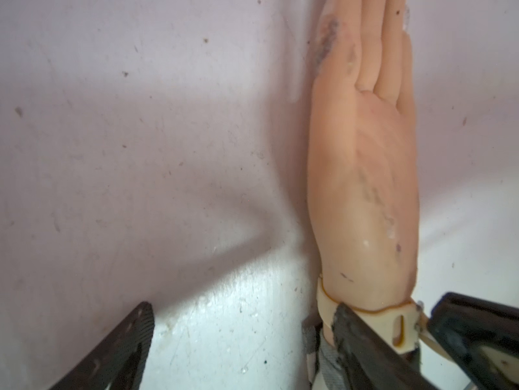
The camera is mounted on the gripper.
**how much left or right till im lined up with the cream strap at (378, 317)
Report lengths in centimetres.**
6.7 to the right

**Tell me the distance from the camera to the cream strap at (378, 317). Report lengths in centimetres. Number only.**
10.4

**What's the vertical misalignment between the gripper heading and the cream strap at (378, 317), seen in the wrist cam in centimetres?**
0.8 down

